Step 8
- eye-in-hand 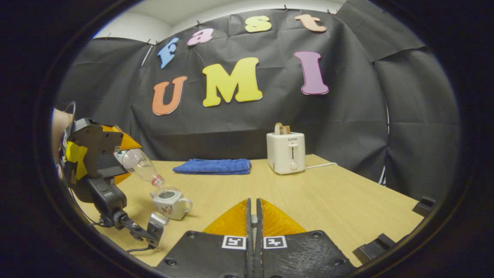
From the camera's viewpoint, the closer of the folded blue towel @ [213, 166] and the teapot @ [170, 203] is the teapot.
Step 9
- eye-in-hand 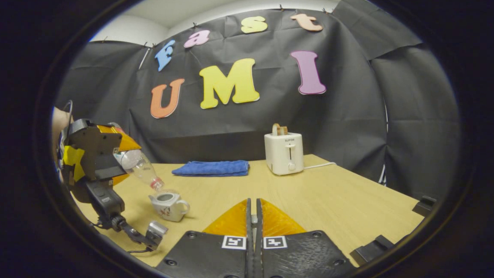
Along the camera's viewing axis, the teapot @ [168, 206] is 0.200 m out.
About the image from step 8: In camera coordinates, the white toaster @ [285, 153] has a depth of 0.475 m.
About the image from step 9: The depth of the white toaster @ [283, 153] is 0.475 m.
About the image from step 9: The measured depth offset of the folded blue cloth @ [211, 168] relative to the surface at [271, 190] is 0.197 m.
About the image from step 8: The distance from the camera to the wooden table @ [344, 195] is 0.260 m.
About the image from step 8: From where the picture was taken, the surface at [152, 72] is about 0.892 m away.
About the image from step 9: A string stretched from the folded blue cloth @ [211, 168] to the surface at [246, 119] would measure 0.342 m.
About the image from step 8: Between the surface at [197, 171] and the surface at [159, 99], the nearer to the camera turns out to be the surface at [197, 171].
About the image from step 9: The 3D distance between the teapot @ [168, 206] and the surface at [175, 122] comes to 0.746 m.
